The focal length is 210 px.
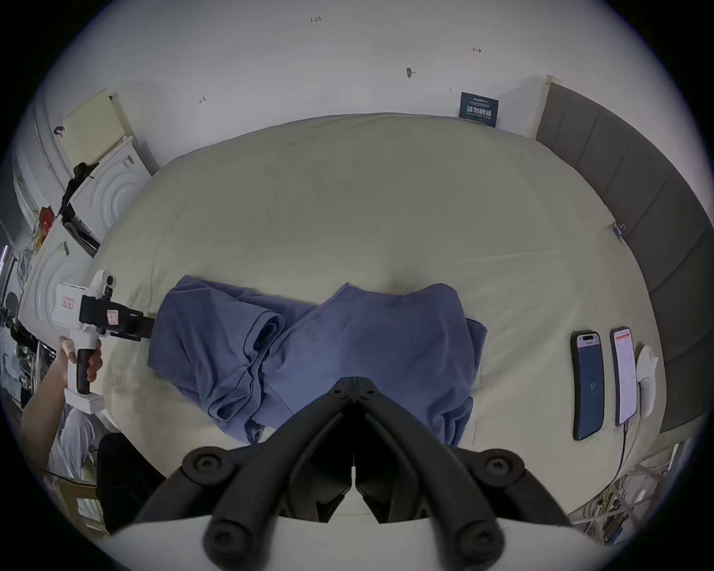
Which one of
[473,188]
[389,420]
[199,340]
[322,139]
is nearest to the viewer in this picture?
[389,420]

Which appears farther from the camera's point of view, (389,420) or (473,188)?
(473,188)

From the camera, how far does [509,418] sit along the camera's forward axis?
158 mm

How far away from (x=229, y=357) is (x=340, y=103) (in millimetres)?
969

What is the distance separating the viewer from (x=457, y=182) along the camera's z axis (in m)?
0.343

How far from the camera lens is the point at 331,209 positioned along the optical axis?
0.326 meters

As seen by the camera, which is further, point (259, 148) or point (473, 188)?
point (259, 148)

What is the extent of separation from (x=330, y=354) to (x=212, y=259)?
26.5cm

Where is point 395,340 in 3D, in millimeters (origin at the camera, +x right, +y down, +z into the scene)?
(34, 48, 182)

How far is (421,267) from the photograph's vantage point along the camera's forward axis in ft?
0.836

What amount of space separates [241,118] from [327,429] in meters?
1.208

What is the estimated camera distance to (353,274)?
10.17 inches

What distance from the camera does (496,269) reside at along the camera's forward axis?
0.243 metres

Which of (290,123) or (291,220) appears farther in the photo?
(290,123)

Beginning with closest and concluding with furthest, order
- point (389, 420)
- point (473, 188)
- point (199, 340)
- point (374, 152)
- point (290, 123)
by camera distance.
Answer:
point (389, 420)
point (199, 340)
point (473, 188)
point (374, 152)
point (290, 123)

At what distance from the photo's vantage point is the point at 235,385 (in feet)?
0.597

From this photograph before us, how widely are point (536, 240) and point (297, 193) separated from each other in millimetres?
428

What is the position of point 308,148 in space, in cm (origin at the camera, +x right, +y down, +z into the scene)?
(-13.0, -37.0, 48.1)

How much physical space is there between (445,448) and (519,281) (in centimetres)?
27.1

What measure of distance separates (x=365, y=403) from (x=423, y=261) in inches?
8.44

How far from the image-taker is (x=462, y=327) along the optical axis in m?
0.180

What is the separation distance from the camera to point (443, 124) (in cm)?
55.3

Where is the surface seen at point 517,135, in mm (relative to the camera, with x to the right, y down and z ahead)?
(658, -620, 552)
